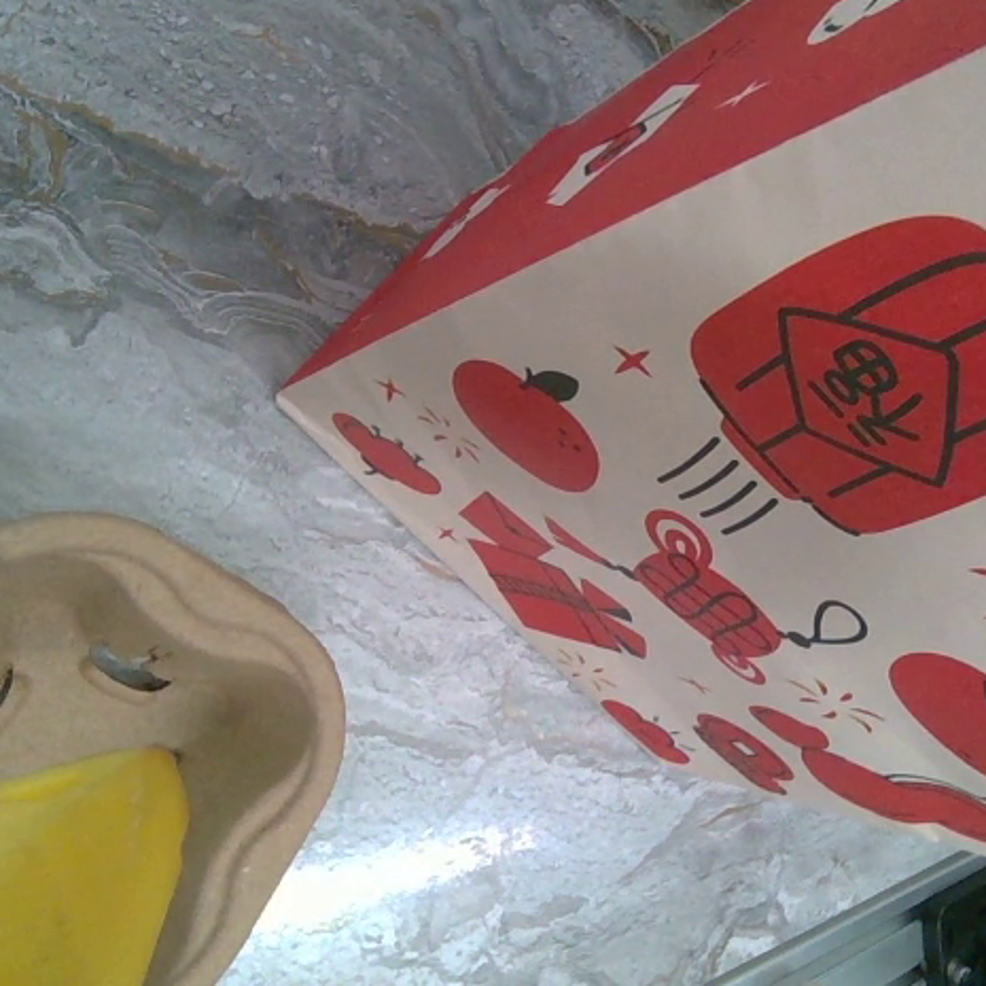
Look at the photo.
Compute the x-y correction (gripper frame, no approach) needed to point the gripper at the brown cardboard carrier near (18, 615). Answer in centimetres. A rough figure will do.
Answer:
left 14 cm, then down 4 cm
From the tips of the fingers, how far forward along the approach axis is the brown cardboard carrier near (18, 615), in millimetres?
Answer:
94 mm
